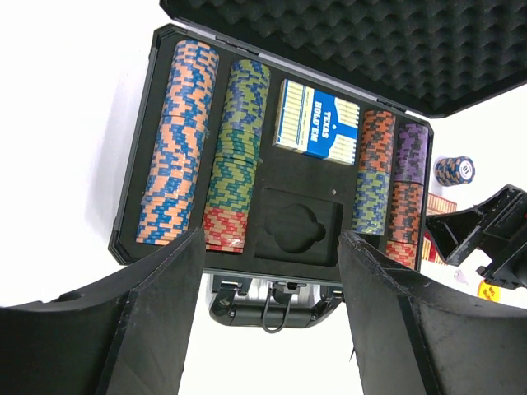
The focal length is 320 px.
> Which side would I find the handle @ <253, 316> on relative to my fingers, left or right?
Left
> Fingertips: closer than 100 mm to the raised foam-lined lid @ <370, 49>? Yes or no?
No
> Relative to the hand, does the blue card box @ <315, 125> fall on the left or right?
Right
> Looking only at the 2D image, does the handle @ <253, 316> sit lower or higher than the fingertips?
Lower
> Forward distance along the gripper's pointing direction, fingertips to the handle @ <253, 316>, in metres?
0.035 m
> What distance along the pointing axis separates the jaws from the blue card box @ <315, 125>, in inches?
7.0 in
